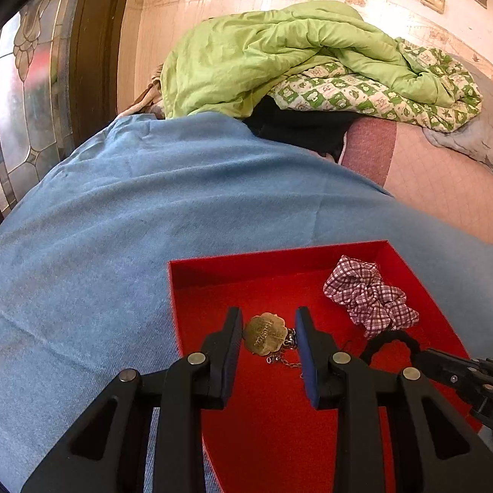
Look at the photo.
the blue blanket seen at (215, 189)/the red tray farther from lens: the blue blanket
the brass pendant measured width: 0.022m
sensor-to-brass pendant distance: 0.116m
